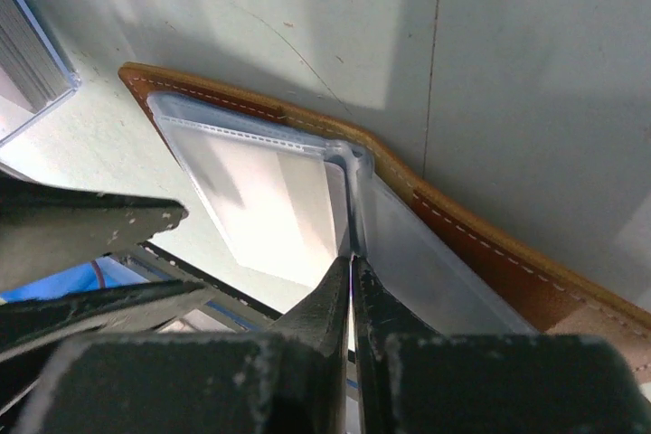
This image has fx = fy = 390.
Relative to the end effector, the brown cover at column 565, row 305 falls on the right.
